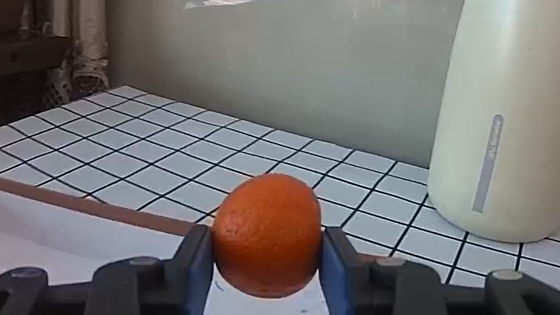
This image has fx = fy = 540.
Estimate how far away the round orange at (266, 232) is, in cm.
14.4
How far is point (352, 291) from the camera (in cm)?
10.1
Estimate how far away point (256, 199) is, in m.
0.14
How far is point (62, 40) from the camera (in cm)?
69.1
